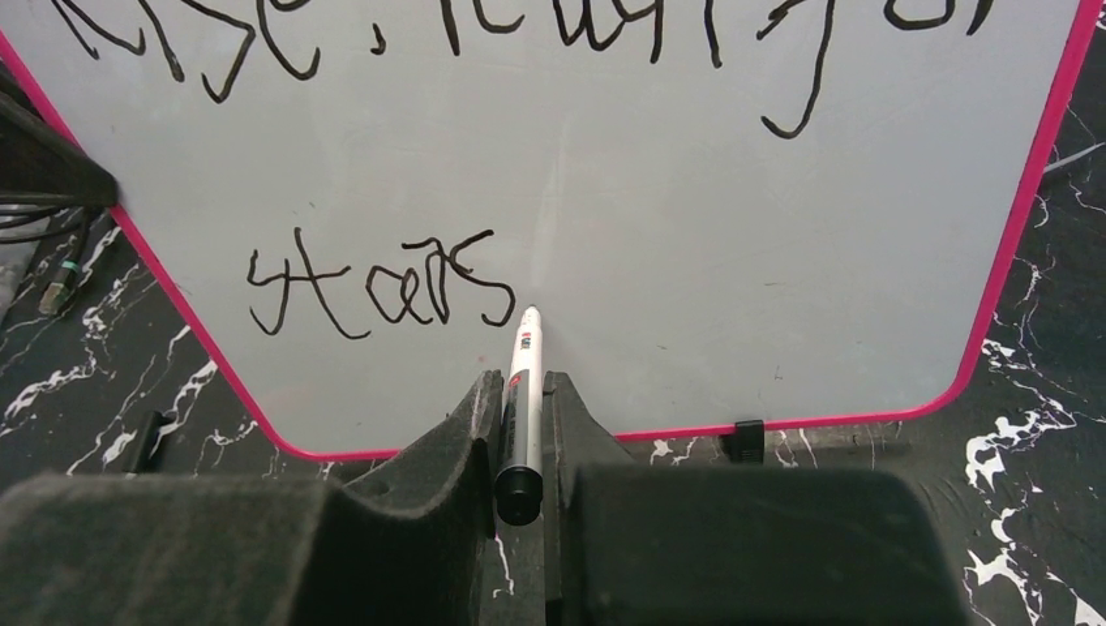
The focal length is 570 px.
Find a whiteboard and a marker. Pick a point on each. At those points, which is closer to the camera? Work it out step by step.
Whiteboard: pixel (720, 175), depth ≈ 20.2 cm
Marker: pixel (523, 498), depth ≈ 4.1 cm
Comparison: 4.1 < 20.2
Closer: marker
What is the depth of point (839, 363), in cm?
24.9
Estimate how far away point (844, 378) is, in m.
0.255
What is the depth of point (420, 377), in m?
0.271
